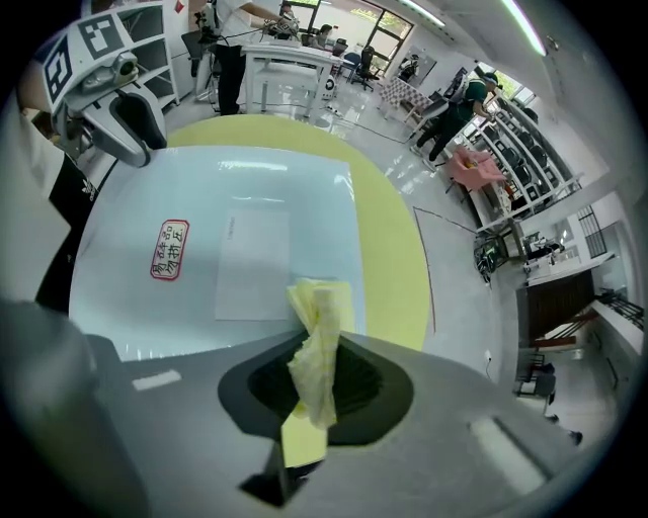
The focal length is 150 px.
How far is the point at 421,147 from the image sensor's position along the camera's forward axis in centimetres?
206.7

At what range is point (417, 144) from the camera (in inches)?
73.89

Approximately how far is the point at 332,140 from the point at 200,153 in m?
0.247

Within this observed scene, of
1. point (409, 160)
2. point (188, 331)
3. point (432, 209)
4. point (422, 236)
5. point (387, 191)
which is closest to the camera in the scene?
point (188, 331)

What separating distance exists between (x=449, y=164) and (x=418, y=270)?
2.659 metres

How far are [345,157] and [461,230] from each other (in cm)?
228.9

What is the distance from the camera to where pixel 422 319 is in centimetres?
20.8

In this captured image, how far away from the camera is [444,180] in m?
1.921

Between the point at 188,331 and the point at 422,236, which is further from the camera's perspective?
the point at 422,236

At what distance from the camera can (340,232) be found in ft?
0.457

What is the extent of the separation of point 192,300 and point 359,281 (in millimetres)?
137

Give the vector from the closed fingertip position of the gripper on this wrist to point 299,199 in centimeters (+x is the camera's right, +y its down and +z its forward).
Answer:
(-1.4, -10.6, 3.2)

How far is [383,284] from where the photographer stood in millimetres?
203

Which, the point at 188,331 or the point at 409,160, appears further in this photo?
the point at 409,160

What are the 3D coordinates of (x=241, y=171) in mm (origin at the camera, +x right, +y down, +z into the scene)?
(-78, -83, 130)

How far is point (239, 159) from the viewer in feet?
0.435

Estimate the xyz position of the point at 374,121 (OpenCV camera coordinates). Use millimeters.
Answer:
(839, -2116, 1882)

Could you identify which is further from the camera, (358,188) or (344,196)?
(358,188)

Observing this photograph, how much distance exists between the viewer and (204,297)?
0.095 metres

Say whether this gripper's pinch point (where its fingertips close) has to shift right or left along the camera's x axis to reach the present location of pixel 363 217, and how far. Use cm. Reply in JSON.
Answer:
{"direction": "right", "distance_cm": 7.4}

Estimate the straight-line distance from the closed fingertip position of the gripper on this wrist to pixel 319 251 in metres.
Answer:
0.061

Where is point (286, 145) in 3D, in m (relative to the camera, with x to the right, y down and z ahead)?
(-0.062, -0.196, 0.233)

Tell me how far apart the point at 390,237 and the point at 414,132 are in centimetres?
351.8

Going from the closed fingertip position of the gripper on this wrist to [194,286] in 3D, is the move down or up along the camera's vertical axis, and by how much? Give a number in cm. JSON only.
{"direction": "up", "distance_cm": 3.0}

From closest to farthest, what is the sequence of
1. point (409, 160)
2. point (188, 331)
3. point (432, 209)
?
point (188, 331)
point (432, 209)
point (409, 160)

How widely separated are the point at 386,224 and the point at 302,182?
0.160 meters

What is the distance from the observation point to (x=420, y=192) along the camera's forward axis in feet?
5.093
